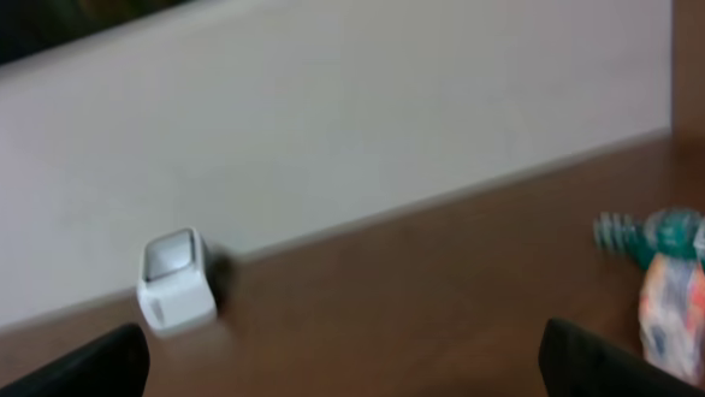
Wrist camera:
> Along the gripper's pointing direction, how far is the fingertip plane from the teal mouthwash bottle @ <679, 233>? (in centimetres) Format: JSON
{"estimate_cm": 23}
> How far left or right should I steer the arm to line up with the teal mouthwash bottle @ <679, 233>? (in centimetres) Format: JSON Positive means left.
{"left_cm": -30}
